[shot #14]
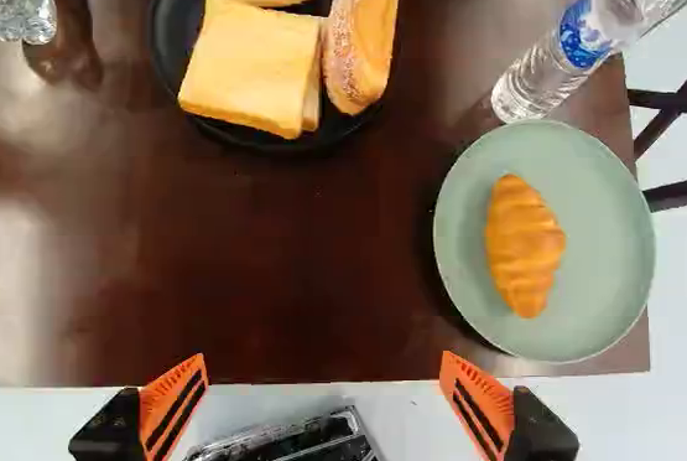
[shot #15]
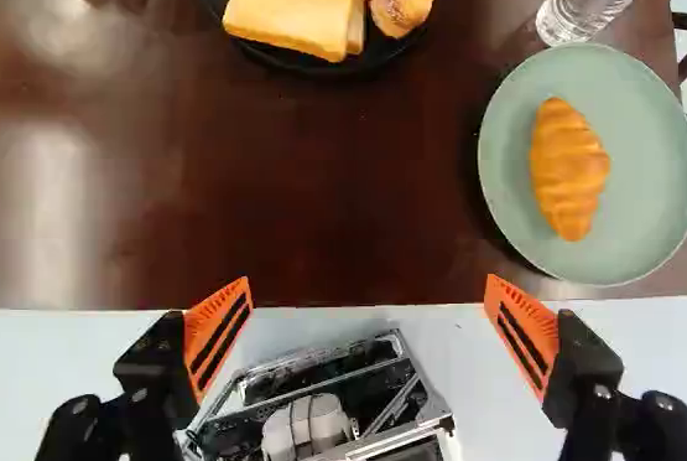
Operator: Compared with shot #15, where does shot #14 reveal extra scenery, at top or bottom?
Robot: top
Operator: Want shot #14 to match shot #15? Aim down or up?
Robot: down
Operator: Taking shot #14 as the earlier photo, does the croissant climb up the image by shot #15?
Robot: yes
